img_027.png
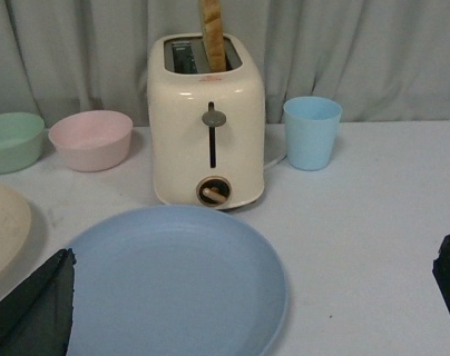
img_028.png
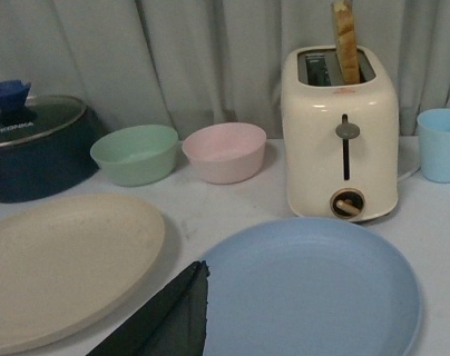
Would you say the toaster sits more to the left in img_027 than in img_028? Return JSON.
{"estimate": "yes"}
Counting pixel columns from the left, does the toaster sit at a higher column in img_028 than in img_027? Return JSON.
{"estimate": "yes"}
